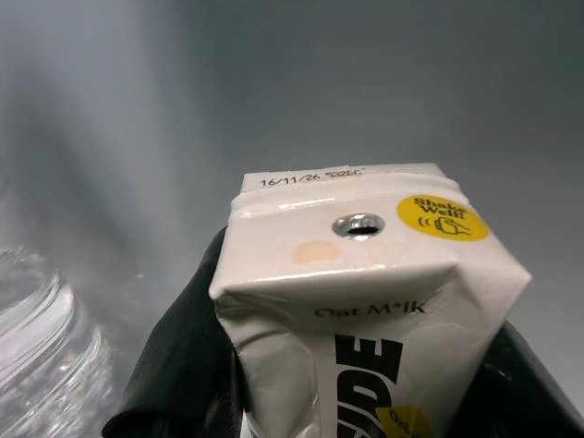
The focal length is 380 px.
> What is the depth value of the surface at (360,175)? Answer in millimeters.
74
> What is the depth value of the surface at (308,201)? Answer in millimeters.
69
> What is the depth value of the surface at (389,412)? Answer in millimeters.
64
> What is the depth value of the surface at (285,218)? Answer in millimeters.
66
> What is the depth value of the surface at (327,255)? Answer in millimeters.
57
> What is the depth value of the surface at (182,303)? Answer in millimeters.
64
